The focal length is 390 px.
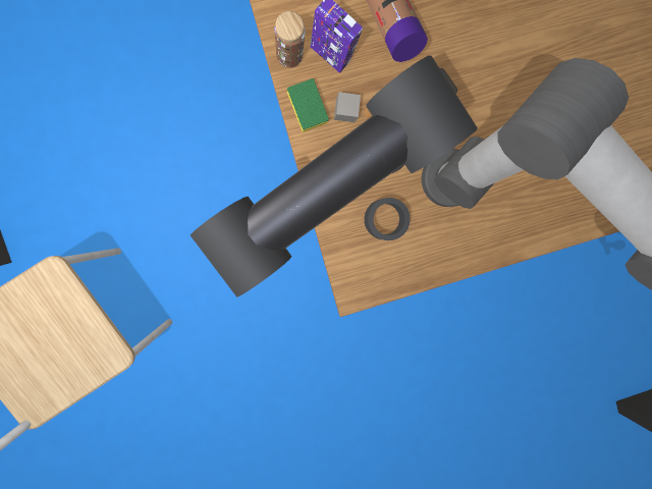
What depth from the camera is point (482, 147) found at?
69.2 cm

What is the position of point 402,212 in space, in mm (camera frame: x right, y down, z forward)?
(183, -76, 928)

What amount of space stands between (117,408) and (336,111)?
1.639m

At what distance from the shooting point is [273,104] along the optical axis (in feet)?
5.664

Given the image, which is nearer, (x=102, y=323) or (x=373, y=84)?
(x=373, y=84)

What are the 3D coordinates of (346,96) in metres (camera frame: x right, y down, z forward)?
(0.048, -0.338, 0.891)

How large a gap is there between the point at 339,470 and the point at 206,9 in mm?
2168

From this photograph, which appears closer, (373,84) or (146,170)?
(373,84)

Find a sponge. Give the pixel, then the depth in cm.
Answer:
(308, 105), 90.2 cm

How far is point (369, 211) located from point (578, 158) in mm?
476

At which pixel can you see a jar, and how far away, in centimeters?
(289, 39), 78.2 centimeters

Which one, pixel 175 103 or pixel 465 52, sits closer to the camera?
pixel 465 52

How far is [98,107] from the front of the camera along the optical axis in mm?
1656

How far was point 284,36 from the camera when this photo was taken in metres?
0.780

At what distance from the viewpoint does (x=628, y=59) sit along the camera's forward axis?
3.299 ft

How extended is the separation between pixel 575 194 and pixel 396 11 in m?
0.651

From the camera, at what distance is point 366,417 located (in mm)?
1856

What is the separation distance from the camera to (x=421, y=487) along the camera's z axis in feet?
6.250

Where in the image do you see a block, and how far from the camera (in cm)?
[346,107], 89.3 cm

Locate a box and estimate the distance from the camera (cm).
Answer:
(334,35), 79.3 cm

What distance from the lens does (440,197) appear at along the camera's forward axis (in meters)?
0.943
